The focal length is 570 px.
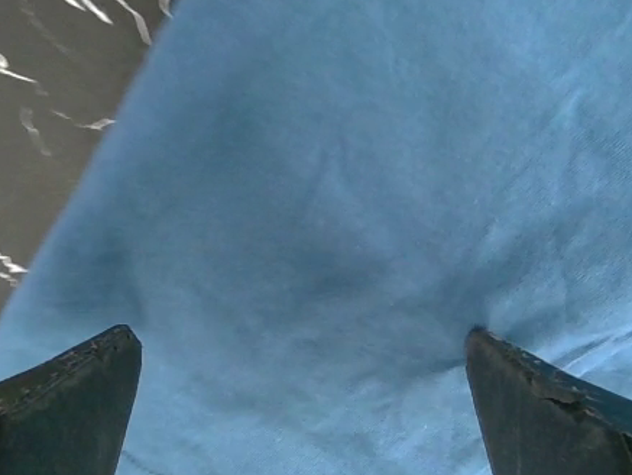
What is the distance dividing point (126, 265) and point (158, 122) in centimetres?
4.4

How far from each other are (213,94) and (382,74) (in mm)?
38

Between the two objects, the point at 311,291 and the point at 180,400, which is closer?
the point at 311,291

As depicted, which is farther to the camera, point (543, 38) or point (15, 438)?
point (543, 38)

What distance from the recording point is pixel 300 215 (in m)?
0.14

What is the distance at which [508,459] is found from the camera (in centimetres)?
11.9

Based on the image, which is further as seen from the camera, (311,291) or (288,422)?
(288,422)

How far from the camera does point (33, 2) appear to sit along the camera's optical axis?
12.2cm

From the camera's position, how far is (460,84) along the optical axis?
0.12 metres

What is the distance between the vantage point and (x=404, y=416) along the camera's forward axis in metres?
0.17

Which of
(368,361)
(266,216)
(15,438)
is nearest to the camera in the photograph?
(15,438)

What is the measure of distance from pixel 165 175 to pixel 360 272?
0.06m

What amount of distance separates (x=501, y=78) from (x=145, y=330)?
0.388 feet

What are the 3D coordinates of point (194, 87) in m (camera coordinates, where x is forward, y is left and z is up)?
(0.129, 0.027, 0.034)

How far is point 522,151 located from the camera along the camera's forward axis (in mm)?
129

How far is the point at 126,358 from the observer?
136 mm

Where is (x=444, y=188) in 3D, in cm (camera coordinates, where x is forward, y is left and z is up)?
(13.5, -3.1, 1.1)

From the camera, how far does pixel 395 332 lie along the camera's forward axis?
0.16 metres

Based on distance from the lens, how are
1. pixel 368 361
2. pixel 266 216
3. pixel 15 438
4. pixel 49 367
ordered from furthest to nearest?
pixel 368 361, pixel 266 216, pixel 49 367, pixel 15 438

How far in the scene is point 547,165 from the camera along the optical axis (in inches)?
5.15

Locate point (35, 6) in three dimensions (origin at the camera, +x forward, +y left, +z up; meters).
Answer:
(0.123, 0.060, 0.050)

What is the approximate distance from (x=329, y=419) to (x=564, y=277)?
82 mm

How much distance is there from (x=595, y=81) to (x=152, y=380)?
0.476ft
